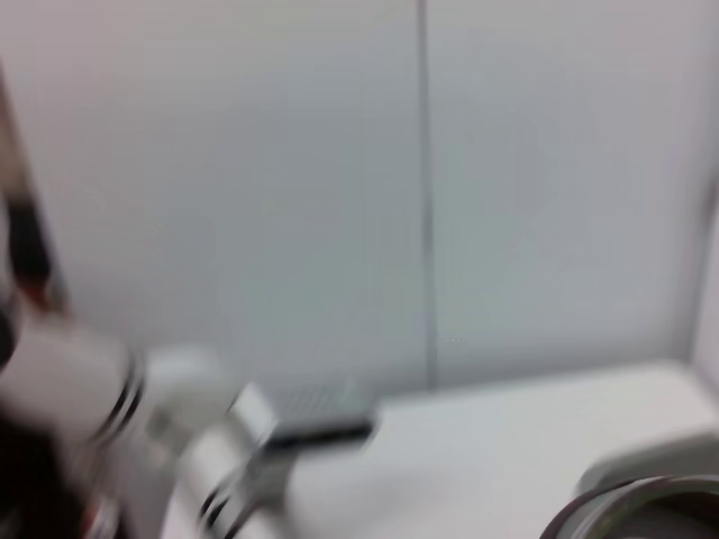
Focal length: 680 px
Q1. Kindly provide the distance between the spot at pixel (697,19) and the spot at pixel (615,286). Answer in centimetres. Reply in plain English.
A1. The vector from the spot at pixel (697,19) to the spot at pixel (615,286) has a length of 30.0 centimeters.

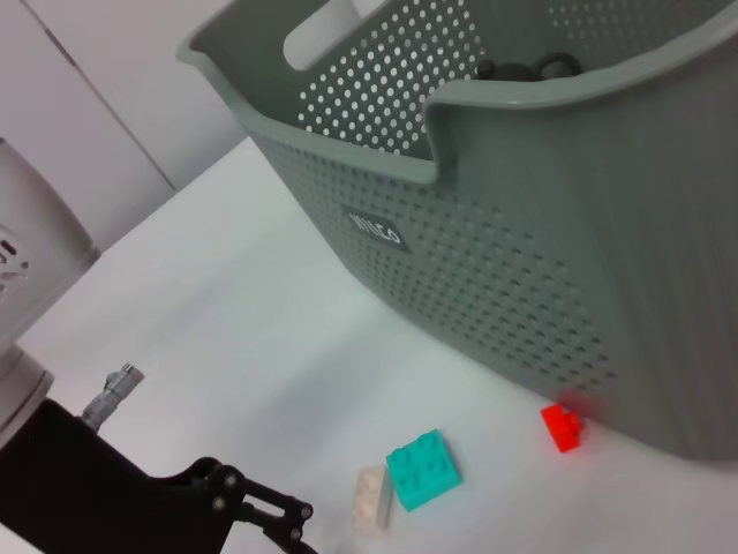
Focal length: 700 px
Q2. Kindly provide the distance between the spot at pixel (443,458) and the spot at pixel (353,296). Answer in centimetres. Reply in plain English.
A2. The vector from the spot at pixel (443,458) to the spot at pixel (353,296) has a length of 17.6 centimeters.

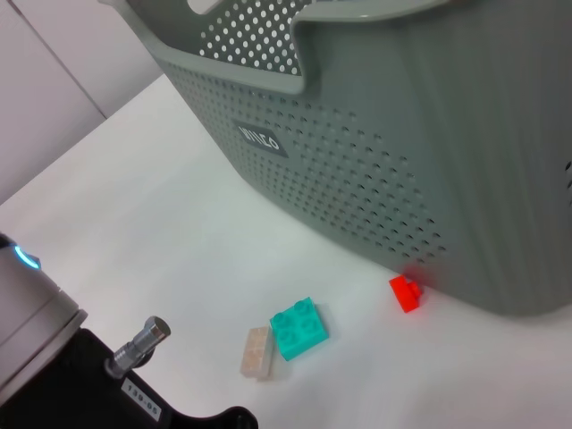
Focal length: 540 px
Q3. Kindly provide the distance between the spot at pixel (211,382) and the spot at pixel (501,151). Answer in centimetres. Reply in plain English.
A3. The vector from the spot at pixel (211,382) to the spot at pixel (501,151) has a length of 24.8 centimeters.

